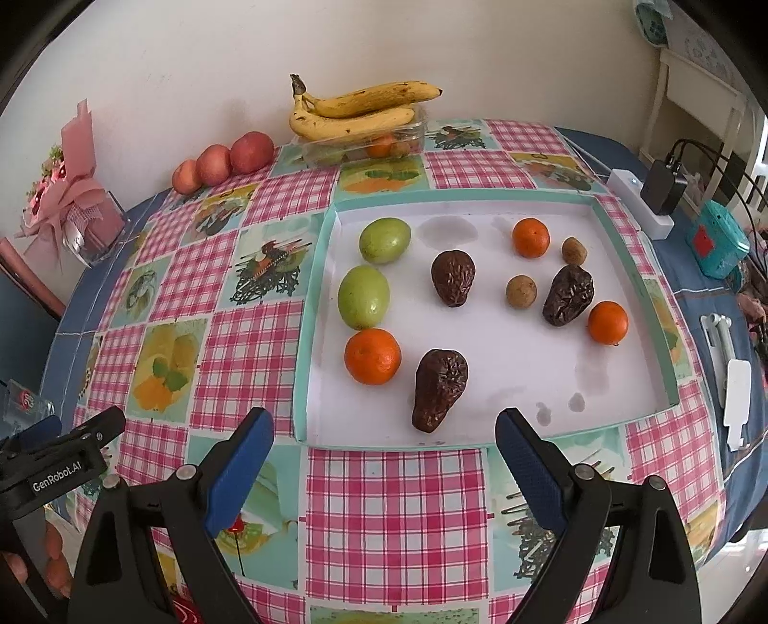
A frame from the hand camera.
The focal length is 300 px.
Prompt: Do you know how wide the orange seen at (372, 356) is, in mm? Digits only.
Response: 37

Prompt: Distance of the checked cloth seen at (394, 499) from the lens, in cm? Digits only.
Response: 16.8

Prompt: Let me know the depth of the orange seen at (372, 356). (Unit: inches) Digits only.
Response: 7.3

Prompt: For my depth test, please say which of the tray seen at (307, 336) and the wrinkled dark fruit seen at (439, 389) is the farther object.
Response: tray

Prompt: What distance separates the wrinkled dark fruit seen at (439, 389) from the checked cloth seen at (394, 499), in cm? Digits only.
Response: 7.9

